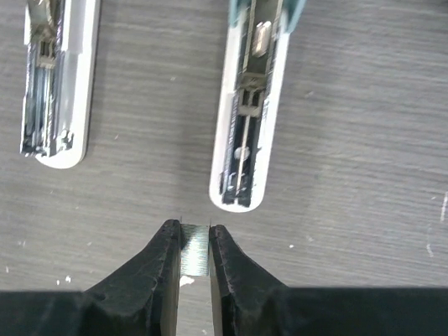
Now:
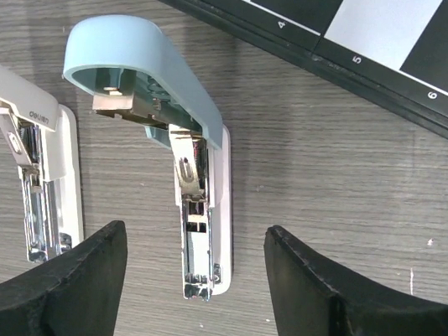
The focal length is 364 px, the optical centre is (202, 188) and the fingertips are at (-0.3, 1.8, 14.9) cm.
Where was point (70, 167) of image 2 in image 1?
[88, 45]
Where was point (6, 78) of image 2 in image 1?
out of view
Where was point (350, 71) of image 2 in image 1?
out of view
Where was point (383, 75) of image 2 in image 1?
out of view
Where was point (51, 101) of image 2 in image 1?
out of view
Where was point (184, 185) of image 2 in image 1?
[247, 66]
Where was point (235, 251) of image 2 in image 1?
[270, 165]
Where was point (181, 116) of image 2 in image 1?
out of view
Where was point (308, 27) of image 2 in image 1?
out of view
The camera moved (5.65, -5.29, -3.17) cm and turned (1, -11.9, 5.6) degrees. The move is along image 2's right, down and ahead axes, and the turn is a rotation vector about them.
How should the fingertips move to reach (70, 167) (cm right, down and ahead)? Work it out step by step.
Match in image 1: (88, 45)
Lens distortion: small
Without the rotation = (88, 45) rotated by (-1, 11.9, -5.6) degrees = (155, 66)
Disparity in y = 66 − 167 = -101 px
Pixels from centre = 66 − 188 = -122 px
Depth = (focal length × move down − pixels from centre × move ahead) ÷ disparity = (364 × (-5.29) − (-122) × (-3.17)) ÷ (-101) = (-1925.56 − 386.74) ÷ (-101) = -2312.3 ÷ (-101) = 22.9 cm
Right of the camera = (x − centre x) × depth ÷ focal length = (70 − 202) × 22.9 ÷ 364 = -8.3 cm
Down from the camera = (y − centre y) × depth ÷ focal length = (167 − 188) × 22.9 ÷ 364 = -1.3 cm
From the fingertips = (right, down, depth) − fingertips = (-8.3, -1.3, 22.9) − (-0.3, 1.8, 14.9) = (-8.0, -3.1, 8.0) cm
Between the fingers? no
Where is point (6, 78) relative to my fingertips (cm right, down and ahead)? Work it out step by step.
Match in image 1: out of view, so can't triangulate
Depth by eye ≈ 17.0 cm
Right of the camera = (x − centre x) × depth ÷ focal length = (6 − 202) × 17.0 ÷ 364 = -9.2 cm
Down from the camera = (y − centre y) × depth ÷ focal length = (78 − 188) × 17.0 ÷ 364 = -5.1 cm
From the fingertips = (right, down, depth) − fingertips = (-9.2, -5.1, 17.0) − (-0.3, 1.8, 14.9) = (-8.9, -6.9, 2.1) cm
Between the fingers? no
